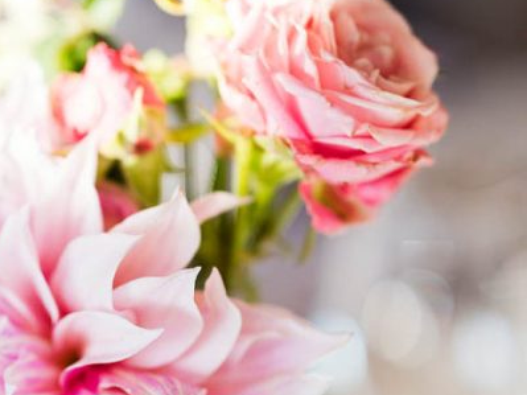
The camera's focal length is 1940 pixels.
What's the distance to the pink rose at (334, 89) from the camera position (centimetres)?
Answer:
41 cm
The dahlia petal at (66, 206) less wide than 3 cm?
Answer:
yes
At what distance from the camera does the dahlia petal at (66, 206) appear (centimetres)?
Answer:
42 cm
